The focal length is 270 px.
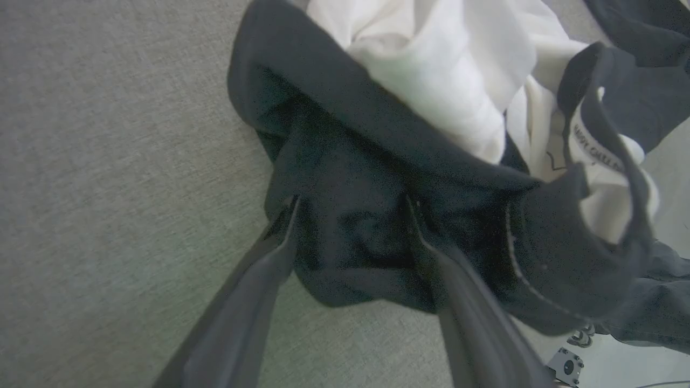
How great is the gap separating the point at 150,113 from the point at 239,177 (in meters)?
0.047

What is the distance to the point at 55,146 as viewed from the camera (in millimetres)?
104

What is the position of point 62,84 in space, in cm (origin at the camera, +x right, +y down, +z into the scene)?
(-12.1, -4.3, 10.7)

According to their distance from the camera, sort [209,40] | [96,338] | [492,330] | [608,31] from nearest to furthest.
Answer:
[492,330] < [96,338] < [209,40] < [608,31]

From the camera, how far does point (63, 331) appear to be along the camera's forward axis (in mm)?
98

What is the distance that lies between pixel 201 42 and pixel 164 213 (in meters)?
0.083

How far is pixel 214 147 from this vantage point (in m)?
0.122

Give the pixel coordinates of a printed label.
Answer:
(595,147)

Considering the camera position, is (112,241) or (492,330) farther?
(112,241)

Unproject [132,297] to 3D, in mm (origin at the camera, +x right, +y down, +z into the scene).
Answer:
(-88, 47, 106)

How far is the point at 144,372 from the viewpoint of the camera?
0.345 ft

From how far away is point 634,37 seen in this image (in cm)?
23.2

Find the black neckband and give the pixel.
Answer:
[571, 97]

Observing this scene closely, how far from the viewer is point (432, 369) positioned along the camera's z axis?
0.149 meters

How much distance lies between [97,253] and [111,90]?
70 millimetres

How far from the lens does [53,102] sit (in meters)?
0.105

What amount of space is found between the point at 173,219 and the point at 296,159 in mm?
60

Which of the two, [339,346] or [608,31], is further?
[608,31]

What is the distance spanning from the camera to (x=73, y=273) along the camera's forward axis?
101 mm
